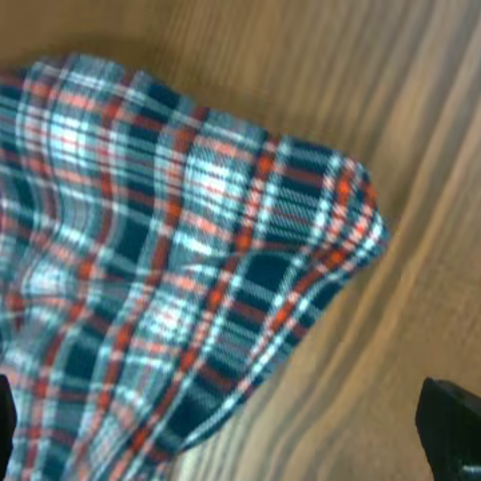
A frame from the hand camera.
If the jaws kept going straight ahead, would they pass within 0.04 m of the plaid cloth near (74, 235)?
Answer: no
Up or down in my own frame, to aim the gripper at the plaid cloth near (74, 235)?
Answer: down
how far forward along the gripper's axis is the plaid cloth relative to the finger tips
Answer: 0.142 m
